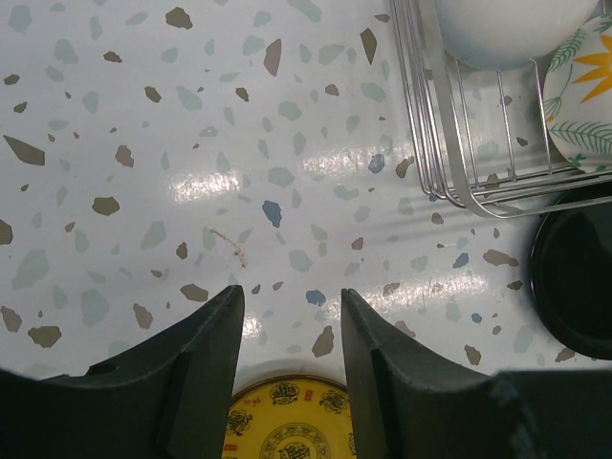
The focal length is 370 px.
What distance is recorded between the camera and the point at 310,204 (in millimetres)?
288

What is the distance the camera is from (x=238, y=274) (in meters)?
0.286

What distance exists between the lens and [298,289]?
0.952 feet

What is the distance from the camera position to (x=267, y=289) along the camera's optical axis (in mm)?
288

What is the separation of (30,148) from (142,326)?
0.153m

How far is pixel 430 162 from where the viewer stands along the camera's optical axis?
295 mm

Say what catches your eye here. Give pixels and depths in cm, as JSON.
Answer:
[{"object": "brown-gold plate", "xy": [288, 421], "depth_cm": 29.0}, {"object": "counter", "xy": [144, 143], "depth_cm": 27.5}]

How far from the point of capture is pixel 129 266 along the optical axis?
27.8 cm

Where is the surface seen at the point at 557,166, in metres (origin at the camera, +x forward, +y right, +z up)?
(0.303, 0.202, 0.054)

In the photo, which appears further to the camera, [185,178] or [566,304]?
[566,304]

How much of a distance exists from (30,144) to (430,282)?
319 millimetres

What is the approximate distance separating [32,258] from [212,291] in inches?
5.24

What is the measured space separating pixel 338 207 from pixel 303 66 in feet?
0.363

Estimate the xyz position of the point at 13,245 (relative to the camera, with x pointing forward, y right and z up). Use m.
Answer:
(0.270, -0.219, -0.009)

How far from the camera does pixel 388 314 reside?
0.297 metres

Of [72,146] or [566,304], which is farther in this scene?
[566,304]

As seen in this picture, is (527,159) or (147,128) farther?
(527,159)

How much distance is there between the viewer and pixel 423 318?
0.300 meters
